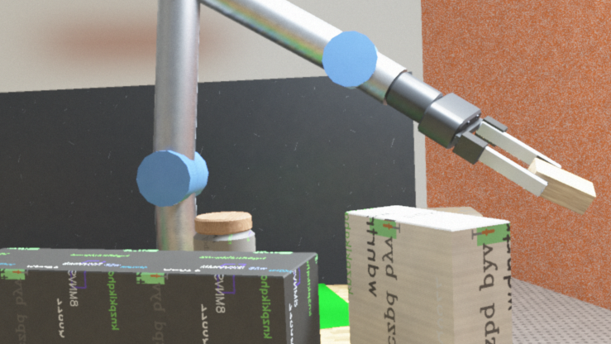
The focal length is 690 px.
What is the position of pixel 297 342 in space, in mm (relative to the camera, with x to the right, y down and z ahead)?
(-4, 88, 358)

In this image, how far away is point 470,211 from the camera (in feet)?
8.275

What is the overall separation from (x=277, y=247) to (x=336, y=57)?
0.491m

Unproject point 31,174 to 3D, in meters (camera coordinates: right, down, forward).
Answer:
(-0.518, 0.004, 1.301)

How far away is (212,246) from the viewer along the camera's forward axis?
0.658m

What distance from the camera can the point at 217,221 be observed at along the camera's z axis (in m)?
0.658

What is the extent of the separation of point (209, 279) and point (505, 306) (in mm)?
152

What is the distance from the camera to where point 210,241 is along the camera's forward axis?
0.658 meters

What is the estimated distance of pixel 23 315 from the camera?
385 millimetres

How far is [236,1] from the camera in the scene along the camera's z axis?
0.875m

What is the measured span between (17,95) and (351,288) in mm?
1064

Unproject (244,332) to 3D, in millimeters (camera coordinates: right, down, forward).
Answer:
(-31, 80, 347)

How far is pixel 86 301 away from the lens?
37.2 cm

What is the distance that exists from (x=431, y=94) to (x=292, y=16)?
202 mm

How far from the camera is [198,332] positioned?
35.5 centimetres

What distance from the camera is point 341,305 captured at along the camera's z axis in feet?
2.904

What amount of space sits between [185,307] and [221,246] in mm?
302
